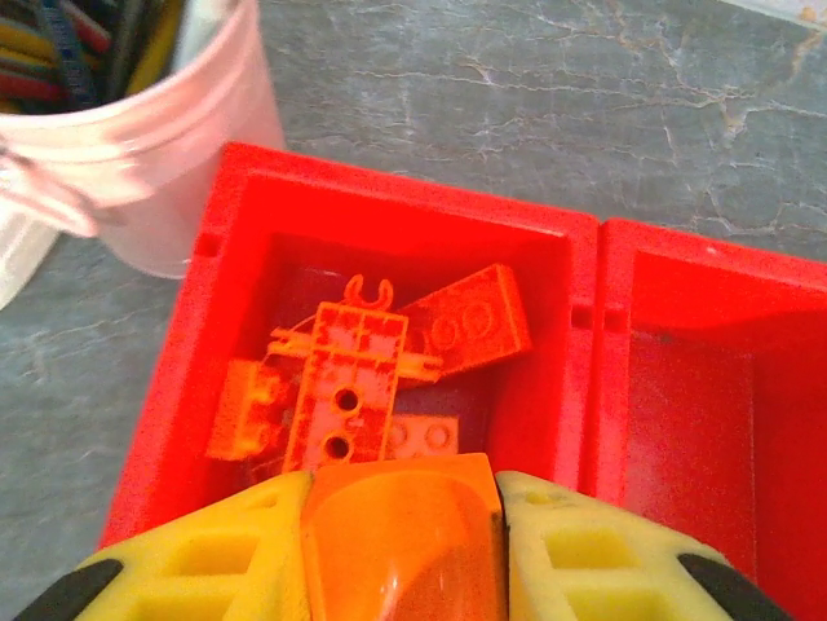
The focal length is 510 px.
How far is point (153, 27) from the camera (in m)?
0.135
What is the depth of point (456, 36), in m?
0.270
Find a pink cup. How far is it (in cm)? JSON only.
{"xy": [155, 155], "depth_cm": 13.8}
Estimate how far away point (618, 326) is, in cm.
15.0
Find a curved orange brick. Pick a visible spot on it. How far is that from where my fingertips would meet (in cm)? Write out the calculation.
Where the fingertips would meet: pixel (413, 500), depth ≈ 9.4 cm
Curved orange brick: pixel (401, 550), depth ≈ 7.3 cm
Forward = object depth - fingertip depth = 7.3 - 9.4 = -2.1 cm
Right of the fingertips ≈ -0.2 cm
Down from the fingertips ≈ 0.0 cm
Distance = sqrt(forward^2 + right^2 + down^2) = sqrt((-2.1)^2 + (-0.2)^2 + 0.0^2) = 2.1 cm
